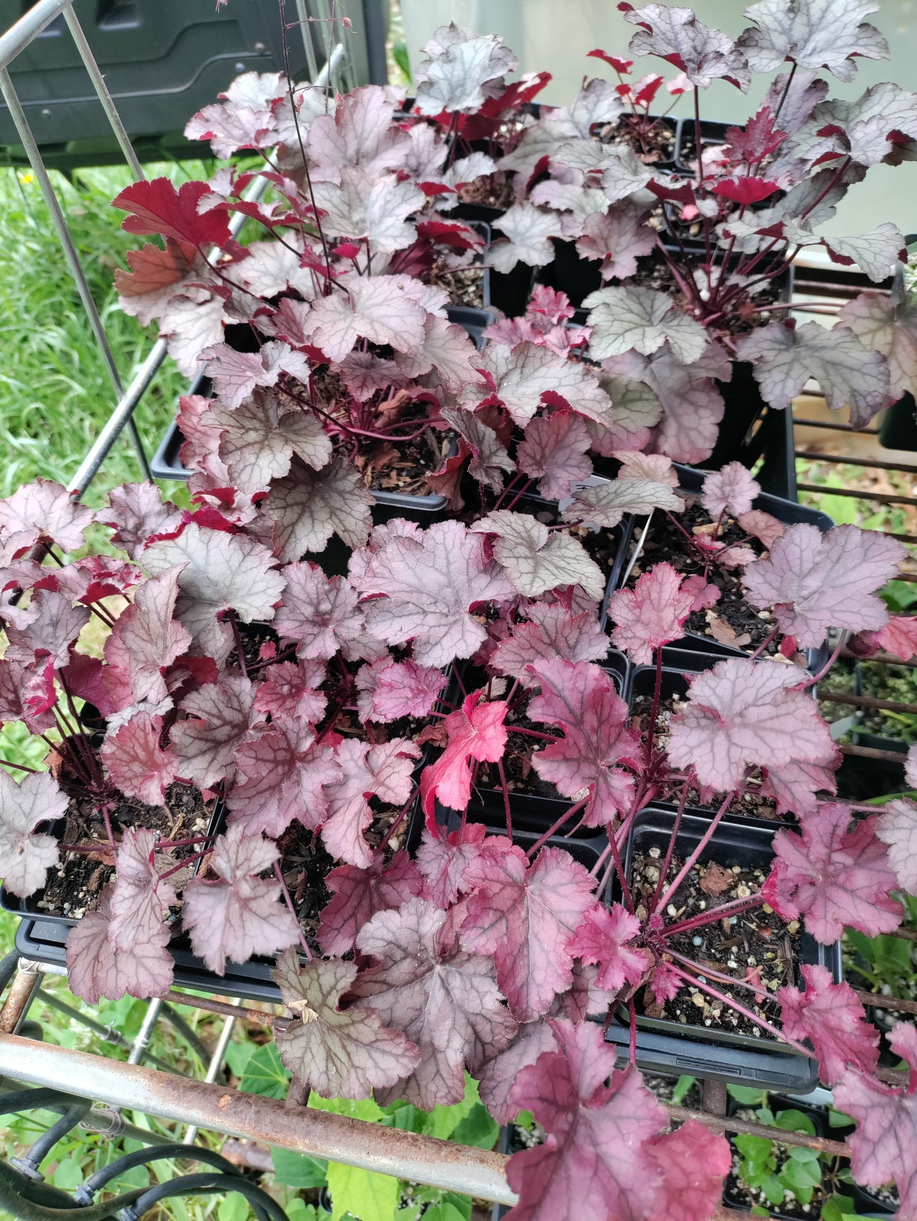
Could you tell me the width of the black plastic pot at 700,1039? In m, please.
0.106
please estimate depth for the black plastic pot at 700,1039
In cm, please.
51.9
